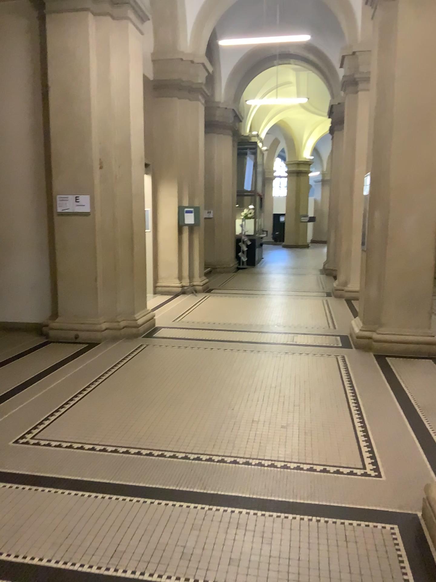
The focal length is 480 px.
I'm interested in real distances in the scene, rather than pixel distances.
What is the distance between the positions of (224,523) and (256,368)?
2.50m

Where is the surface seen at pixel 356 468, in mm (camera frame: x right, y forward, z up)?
(850, 2945, -1119)

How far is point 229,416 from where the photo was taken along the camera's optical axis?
12.2 feet

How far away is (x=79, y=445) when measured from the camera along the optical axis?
10.5 feet

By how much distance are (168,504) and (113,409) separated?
139 centimetres

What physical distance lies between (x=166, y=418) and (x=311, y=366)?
185 cm

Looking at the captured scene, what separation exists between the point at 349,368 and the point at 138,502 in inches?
113

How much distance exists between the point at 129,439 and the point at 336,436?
144 centimetres

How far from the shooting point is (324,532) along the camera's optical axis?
2.35 meters

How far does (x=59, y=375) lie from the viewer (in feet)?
15.0

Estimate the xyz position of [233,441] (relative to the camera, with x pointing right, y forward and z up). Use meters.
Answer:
(0.11, 3.30, -1.07)

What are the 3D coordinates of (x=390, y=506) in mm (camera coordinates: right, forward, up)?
(919, 2559, -1177)

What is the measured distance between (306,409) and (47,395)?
2.15 metres

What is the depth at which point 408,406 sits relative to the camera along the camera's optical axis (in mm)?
3916

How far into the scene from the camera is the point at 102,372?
4680 mm

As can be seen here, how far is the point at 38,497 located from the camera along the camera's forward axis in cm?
264

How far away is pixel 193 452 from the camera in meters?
3.14

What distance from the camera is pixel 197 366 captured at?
4941 mm
